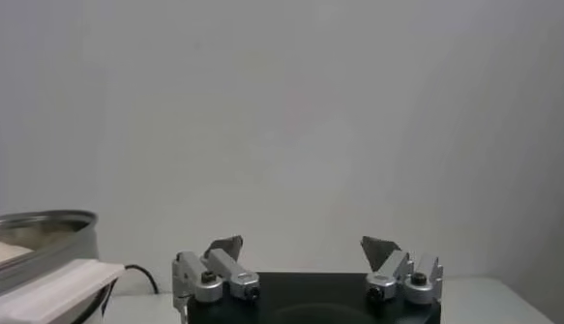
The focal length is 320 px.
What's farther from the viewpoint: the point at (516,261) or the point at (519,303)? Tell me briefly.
The point at (516,261), it's more distant.
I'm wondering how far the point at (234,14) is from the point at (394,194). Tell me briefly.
About 43.1 cm apart.
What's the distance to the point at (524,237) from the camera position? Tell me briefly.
Roughly 54.8 cm from the viewpoint.
